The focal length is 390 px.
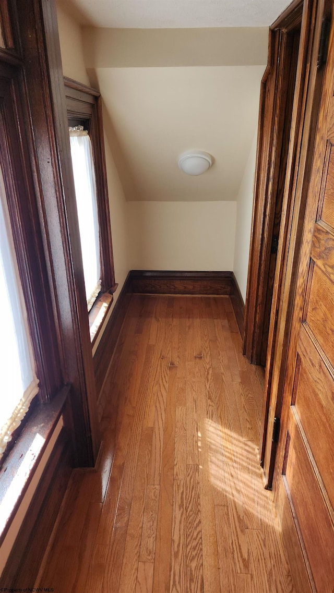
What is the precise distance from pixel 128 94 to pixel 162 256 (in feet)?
4.97

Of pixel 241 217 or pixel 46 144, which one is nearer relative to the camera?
pixel 46 144

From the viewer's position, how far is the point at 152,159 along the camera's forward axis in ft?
8.96

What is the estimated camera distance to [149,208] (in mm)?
3299

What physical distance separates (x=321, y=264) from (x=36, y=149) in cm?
94

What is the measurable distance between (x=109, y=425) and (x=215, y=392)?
627mm

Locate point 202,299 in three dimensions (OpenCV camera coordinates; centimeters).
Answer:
(31, 2, 345)

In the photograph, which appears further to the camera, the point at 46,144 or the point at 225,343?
the point at 225,343

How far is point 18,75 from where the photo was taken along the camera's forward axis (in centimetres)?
118

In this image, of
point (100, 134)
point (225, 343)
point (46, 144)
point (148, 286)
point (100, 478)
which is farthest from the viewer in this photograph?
point (148, 286)

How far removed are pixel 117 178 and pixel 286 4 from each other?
1.58 metres

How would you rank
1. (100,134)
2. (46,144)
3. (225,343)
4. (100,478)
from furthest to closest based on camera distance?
(225,343)
(100,134)
(100,478)
(46,144)

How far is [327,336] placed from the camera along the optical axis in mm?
1033

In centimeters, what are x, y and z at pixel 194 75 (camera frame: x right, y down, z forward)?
(15, -116, 205)

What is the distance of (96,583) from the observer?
130cm

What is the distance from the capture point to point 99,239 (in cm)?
240

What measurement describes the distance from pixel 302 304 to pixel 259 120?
132 cm

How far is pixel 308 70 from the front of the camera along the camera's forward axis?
1130 millimetres

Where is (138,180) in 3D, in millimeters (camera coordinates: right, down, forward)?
(-217, -889, 2977)

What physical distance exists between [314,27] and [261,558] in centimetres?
170

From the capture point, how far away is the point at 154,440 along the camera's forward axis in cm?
188

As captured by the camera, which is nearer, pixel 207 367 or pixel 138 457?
pixel 138 457

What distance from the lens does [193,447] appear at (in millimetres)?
1840
